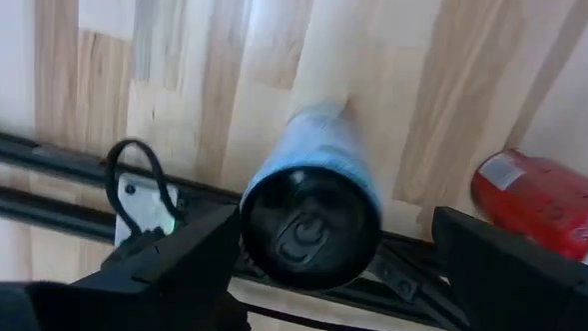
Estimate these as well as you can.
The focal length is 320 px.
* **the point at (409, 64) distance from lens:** 0.24 metres.
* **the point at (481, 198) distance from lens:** 0.24 metres.
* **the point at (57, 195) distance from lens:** 0.31 metres.
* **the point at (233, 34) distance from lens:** 0.25 metres.
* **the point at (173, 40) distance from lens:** 0.26 metres.
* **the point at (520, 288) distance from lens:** 0.07 metres.
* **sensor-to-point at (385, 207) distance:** 0.29 metres.
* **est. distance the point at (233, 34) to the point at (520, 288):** 0.24 metres.
